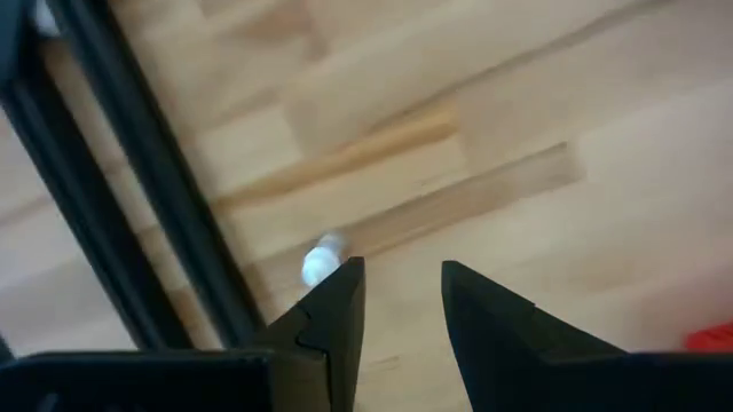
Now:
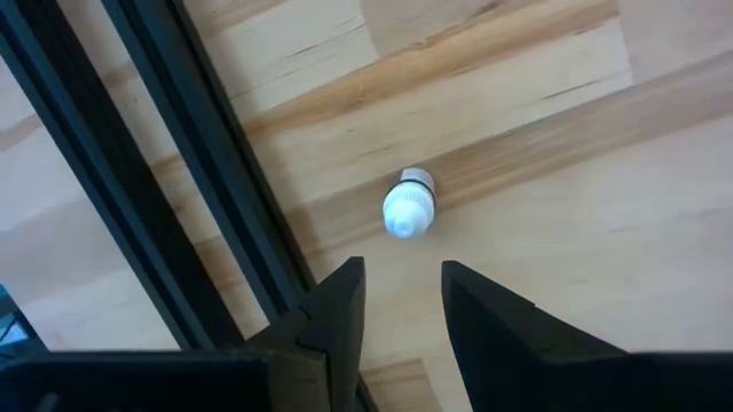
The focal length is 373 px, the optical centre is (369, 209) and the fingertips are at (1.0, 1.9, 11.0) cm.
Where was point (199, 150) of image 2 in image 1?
[174, 221]
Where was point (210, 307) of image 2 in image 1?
[181, 344]
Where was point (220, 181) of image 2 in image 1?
[190, 245]
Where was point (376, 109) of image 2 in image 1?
[304, 192]
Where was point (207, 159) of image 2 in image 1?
[180, 228]
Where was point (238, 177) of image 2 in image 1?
[204, 242]
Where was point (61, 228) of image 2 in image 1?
[57, 283]
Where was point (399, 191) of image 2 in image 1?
[319, 250]
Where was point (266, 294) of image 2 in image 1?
[225, 333]
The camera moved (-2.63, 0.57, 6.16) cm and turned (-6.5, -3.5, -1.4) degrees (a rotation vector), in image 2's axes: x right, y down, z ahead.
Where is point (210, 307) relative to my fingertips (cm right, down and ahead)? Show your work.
Same point in image 1: (181, 344)
Lens distortion: small
Without the rotation = (181, 344) rotated by (6.5, 3.5, 1.4) degrees = (212, 291)
Shift in y = 291 − 307 = -16 px
Pixels from centre = 291 − 209 = 82 px
Depth = (focal length × move down − pixels from centre × move ahead) ÷ shift = (373 × 0.57 − 82 × 6.16) ÷ (-16) = (212.61 − 505.12) ÷ (-16) = -292.51 ÷ (-16) = 18.3 cm
Right of the camera = (x − centre x) × depth ÷ focal length = (210 − 369) × 18.3 ÷ 373 = -7.8 cm
Down from the camera = (y − centre y) × depth ÷ focal length = (307 − 209) × 18.3 ÷ 373 = 4.8 cm
Offset = (right, down, depth) − fingertips = (-7.8, 4.8, 18.3) − (1.0, 1.9, 11.0) = (-8.8, 2.9, 7.3) cm
Between the fingers? no
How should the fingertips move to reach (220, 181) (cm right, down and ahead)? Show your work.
Same point in image 1: (190, 245)
Lens distortion: small
Without the rotation = (190, 245) rotated by (6.5, 3.5, 1.4) degrees = (218, 198)
Shift in y = 198 − 181 = 17 px
Pixels from centre = 198 − 209 = -11 px
Depth = (focal length × move down − pixels from centre × move ahead) ÷ shift = (373 × 0.57 − (-11) × 6.16) ÷ 17 = (212.61 − (-67.76)) ÷ 17 = 280.37 ÷ 17 = 16.5 cm
Right of the camera = (x − centre x) × depth ÷ focal length = (220 − 369) × 16.5 ÷ 373 = -6.6 cm
Down from the camera = (y − centre y) × depth ÷ focal length = (181 − 209) × 16.5 ÷ 373 = -1.2 cm
Offset = (right, down, depth) − fingertips = (-6.6, -1.2, 16.5) − (1.0, 1.9, 11.0) = (-7.6, -3.1, 5.5) cm
Between the fingers? no
